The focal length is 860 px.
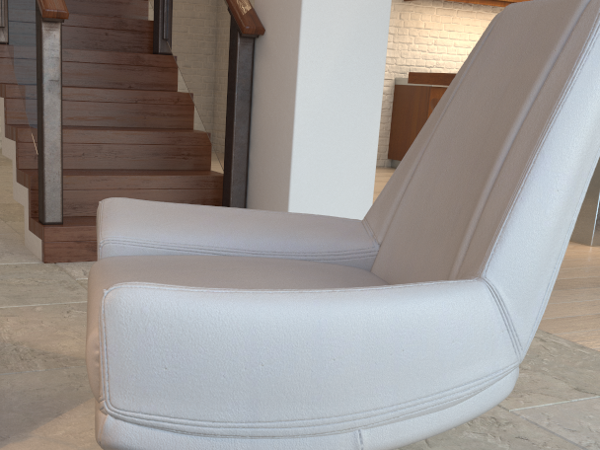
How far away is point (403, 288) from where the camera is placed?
1.34 metres

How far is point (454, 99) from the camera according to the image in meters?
1.91

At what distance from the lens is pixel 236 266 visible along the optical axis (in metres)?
1.84

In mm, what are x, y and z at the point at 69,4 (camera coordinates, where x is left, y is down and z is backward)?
(1324, -1255, -5043)

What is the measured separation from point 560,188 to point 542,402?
1.07m

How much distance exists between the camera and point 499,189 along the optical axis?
154cm

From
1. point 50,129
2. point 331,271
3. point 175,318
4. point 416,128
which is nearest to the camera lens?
point 175,318

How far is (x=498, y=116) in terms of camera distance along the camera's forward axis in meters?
1.69

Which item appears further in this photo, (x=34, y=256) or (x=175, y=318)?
(x=34, y=256)

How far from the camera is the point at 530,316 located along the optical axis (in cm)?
150

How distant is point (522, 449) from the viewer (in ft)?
6.71

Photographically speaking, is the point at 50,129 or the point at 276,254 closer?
the point at 276,254

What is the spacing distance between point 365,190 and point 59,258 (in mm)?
1417

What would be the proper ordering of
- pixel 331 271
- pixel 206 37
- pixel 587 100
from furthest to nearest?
pixel 206 37
pixel 331 271
pixel 587 100

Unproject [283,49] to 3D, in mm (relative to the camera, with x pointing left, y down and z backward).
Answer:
(75, -752, -3857)

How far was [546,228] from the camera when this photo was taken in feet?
4.90

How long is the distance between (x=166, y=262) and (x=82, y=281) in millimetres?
1656

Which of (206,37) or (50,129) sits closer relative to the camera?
(50,129)

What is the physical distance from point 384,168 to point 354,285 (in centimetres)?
750

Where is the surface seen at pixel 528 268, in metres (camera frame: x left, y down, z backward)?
(-0.39, 0.08, -1.48)

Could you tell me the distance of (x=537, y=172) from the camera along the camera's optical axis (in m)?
1.49

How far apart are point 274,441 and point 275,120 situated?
2806 mm

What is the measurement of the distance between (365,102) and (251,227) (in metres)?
2.03
